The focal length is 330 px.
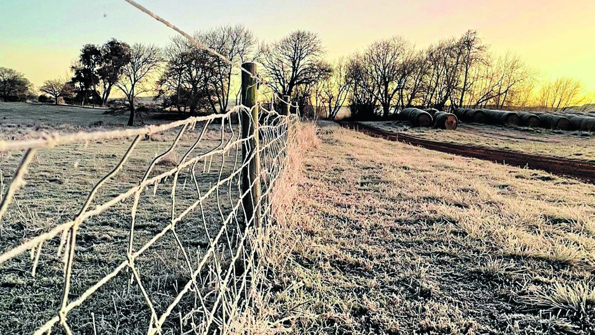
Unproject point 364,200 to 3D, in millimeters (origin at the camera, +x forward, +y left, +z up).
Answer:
(3797, -777, -385)

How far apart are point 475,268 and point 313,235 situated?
1233 millimetres

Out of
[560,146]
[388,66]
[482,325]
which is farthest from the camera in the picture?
[388,66]

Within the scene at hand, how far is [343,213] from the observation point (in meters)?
3.34

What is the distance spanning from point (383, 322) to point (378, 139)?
1075 centimetres

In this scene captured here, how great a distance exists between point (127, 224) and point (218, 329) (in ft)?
6.54

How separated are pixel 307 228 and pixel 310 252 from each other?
1.35ft

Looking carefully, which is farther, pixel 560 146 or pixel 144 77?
pixel 144 77

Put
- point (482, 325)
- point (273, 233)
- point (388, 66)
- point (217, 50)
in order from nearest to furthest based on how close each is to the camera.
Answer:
point (482, 325) < point (273, 233) < point (217, 50) < point (388, 66)

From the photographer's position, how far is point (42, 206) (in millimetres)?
3635

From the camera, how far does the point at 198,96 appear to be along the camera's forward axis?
22953 millimetres

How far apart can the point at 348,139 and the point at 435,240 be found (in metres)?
7.56

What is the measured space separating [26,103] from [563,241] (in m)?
40.0

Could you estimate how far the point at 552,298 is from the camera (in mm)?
1934

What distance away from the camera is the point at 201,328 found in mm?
1442

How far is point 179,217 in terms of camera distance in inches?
46.2

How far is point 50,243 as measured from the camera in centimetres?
279

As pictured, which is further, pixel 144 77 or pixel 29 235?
pixel 144 77

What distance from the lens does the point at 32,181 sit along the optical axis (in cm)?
469

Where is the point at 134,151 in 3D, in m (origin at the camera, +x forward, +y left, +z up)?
(7.95, 3.95, 0.39)

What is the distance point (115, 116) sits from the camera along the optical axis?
79.9ft

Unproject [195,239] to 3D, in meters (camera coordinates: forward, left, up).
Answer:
(2.79, 0.87, -0.61)

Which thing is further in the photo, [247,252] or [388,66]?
[388,66]
